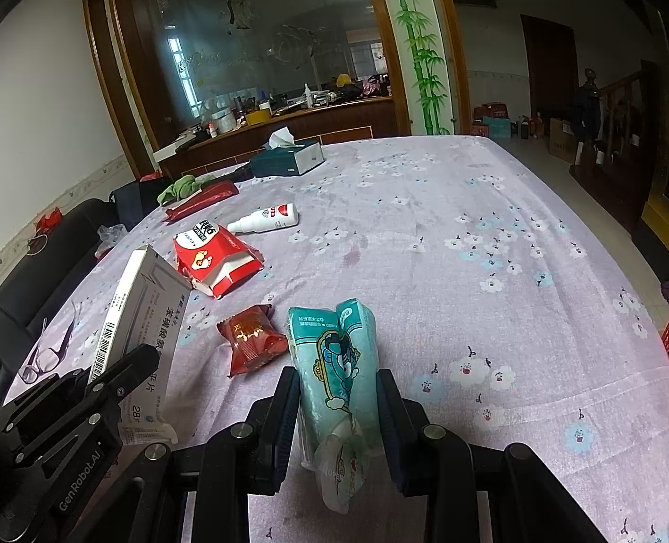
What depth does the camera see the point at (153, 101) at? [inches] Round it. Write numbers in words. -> forty-six inches
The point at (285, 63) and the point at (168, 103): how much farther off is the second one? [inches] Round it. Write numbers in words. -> nine inches
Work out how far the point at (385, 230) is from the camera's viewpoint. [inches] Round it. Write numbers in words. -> thirteen inches
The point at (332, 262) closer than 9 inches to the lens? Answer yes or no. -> no
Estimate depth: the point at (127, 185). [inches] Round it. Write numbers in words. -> forty-five inches
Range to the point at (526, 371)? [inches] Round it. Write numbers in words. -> six inches
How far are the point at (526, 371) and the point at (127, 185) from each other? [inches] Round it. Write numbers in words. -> sixty-four inches
